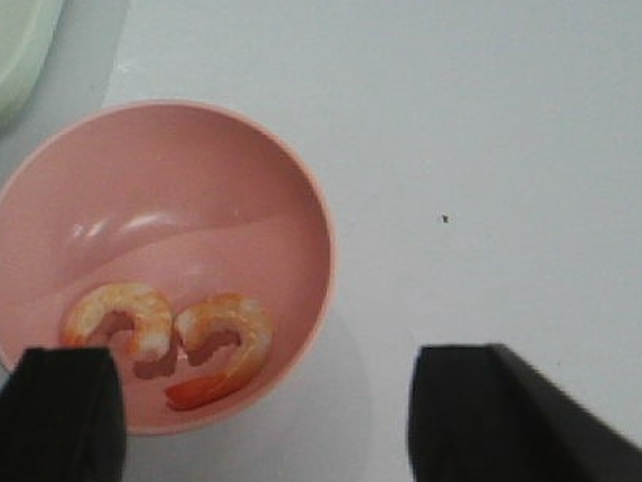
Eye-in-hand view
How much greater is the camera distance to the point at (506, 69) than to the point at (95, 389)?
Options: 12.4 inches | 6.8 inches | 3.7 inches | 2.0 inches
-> 12.4 inches
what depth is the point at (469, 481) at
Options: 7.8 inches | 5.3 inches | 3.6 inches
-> 3.6 inches
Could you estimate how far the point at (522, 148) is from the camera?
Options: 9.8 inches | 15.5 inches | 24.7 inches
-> 15.5 inches
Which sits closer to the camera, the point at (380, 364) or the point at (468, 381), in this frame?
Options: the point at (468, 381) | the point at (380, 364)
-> the point at (468, 381)
